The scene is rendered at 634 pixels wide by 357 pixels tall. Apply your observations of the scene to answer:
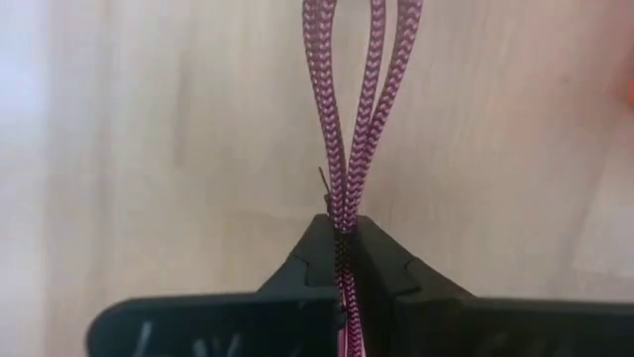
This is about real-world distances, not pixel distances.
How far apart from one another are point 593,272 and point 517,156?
59 mm

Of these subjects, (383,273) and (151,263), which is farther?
(151,263)

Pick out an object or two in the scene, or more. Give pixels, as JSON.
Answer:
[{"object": "dark red braided cable", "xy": [330, 111]}]

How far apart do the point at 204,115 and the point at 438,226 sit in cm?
9.8

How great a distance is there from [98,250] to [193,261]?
0.039m

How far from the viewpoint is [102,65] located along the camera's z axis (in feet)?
0.378

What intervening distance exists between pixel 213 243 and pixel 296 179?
4.2 centimetres

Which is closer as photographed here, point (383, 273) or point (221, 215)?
point (383, 273)

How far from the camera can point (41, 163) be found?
0.403 feet

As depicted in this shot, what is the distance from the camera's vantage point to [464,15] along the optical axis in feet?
0.359

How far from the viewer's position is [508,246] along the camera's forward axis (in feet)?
0.413

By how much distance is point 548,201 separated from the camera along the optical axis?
0.122 meters

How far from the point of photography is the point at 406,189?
122 mm

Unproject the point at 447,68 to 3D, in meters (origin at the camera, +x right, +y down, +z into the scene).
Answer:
(0.046, -0.039, 0.113)

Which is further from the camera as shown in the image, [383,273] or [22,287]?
[22,287]

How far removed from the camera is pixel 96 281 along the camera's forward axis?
13.2 cm

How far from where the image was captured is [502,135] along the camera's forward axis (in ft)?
0.385

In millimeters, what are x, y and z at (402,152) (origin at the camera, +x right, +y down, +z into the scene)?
(32, -10, 119)
